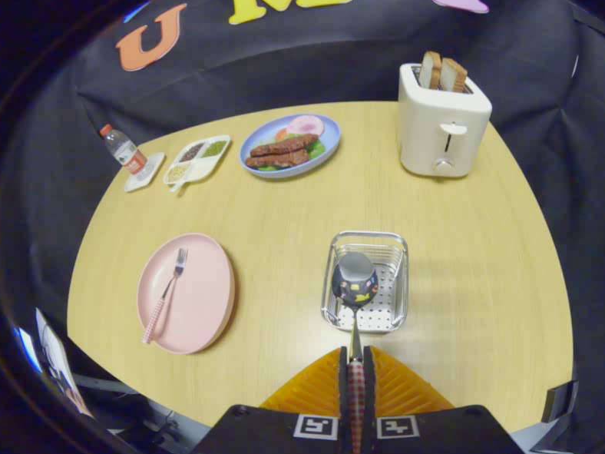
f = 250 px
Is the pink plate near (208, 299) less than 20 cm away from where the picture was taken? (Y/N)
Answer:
N
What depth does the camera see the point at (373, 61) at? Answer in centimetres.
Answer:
approximately 51.3 cm
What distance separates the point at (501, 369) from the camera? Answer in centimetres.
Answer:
approximately 18.1 cm
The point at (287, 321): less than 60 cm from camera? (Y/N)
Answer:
Y
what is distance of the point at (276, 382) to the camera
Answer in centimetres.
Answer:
approximately 25.9 cm
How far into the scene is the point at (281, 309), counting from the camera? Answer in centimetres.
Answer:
approximately 31.5 cm
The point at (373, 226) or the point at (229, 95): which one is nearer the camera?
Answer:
the point at (373, 226)
